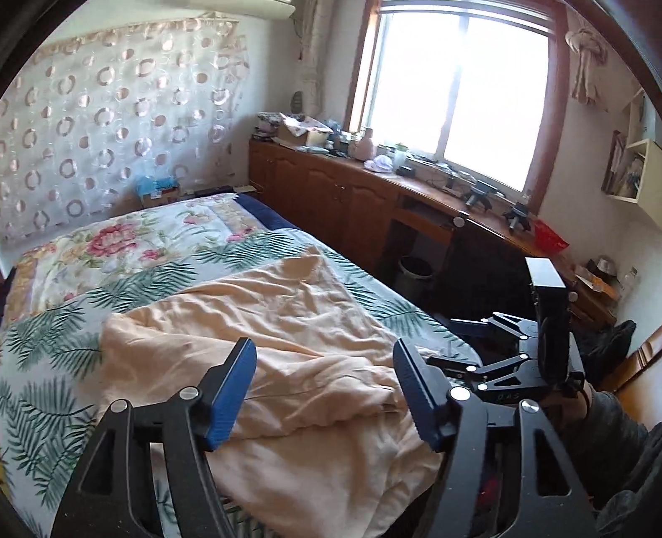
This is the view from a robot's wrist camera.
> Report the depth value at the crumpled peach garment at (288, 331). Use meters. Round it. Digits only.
0.32
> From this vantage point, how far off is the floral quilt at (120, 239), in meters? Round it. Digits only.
0.85
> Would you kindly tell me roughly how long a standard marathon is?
About 42 kilometres
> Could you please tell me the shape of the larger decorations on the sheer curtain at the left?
Round rings
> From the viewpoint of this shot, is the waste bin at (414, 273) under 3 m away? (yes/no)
Yes.
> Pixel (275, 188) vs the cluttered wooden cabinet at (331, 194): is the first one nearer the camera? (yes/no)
No.
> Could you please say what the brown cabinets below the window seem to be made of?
They seem to be made of wood.
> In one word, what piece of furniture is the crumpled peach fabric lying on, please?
Bed
